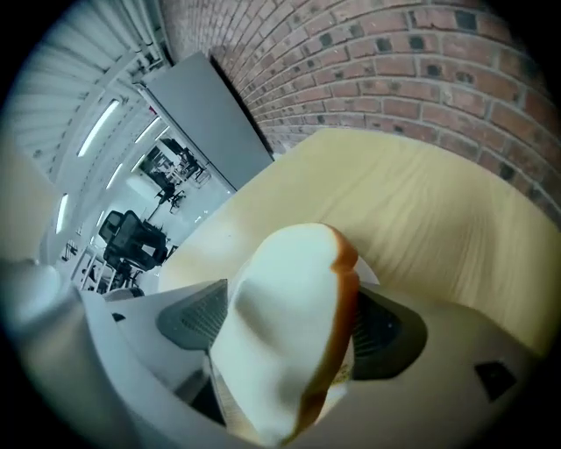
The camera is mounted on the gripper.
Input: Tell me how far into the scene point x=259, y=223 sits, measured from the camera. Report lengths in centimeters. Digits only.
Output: 21.7
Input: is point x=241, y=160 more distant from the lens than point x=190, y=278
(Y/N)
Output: Y
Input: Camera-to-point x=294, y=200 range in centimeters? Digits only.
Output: 21.2
